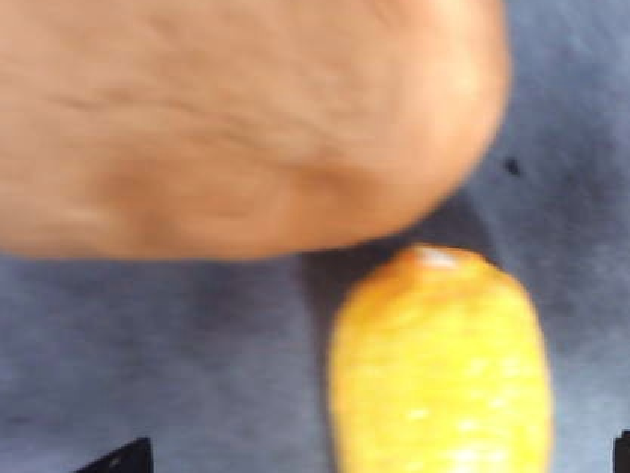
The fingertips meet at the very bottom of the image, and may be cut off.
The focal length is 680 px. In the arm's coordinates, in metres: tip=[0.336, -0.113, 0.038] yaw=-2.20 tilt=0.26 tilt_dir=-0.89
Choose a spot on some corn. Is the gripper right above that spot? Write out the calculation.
Corn: pixel (443, 470)
Where the gripper would land: (385, 457)
Gap right in the image ≈ 0.009 m
Gap up in the image ≈ 0.001 m
Image right, in the arm's axes = (cos(yaw), sin(yaw)) = (cos(-2.20), sin(-2.20)) = (-0.589, -0.808)
Image up, in the arm's axes = (-sin(yaw), cos(yaw)) = (0.808, -0.589)
Move = gap right · image right + gap up · image up = 0.009 · (-0.589, -0.808) + 0.001 · (0.808, -0.589) = (-0.004, -0.008) m
Target = tip + move = (0.336, -0.113) + (-0.004, -0.008) = (0.332, -0.121) m
Length of the move = √((-0.004)² + (-0.008)²) = 0.009 m
Lined up (within 0.02 m)? 0.009 < 0.02, so yes
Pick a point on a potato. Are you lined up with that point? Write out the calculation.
Potato: pixel (195, 98)
Where the gripper would land: (385, 457)
Gap right in the image ≈ -0.027 m
Gap up in the image ≈ 0.061 m
Image right, in the arm's axes = (cos(yaw), sin(yaw)) = (cos(-2.20), sin(-2.20)) = (-0.589, -0.808)
Image up, in the arm's axes = (-sin(yaw), cos(yaw)) = (0.808, -0.589)
Move = gap right · image right + gap up · image up = -0.027 · (-0.589, -0.808) + 0.061 · (0.808, -0.589) = (0.065, -0.014) m
Target = tip + move = (0.336, -0.113) + (0.065, -0.014) = (0.401, -0.127) m
Length of the move = √(0.065² + (-0.014)²) = 0.066 m
Lined up (within 0.02 m)? 0.066 ≥ 0.02, so no
